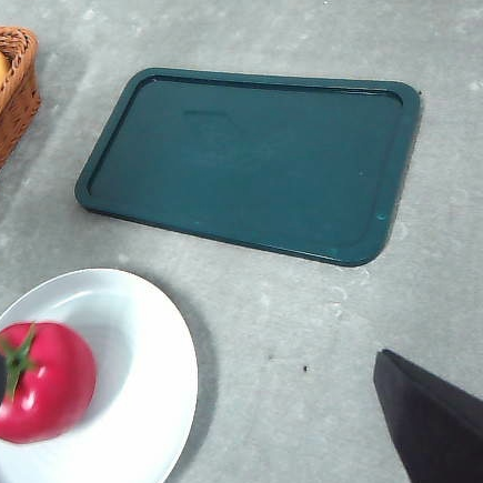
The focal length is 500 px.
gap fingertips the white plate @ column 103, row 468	248 millimeters
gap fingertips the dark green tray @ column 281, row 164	301 millimeters
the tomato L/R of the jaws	Left
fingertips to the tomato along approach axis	159 millimeters
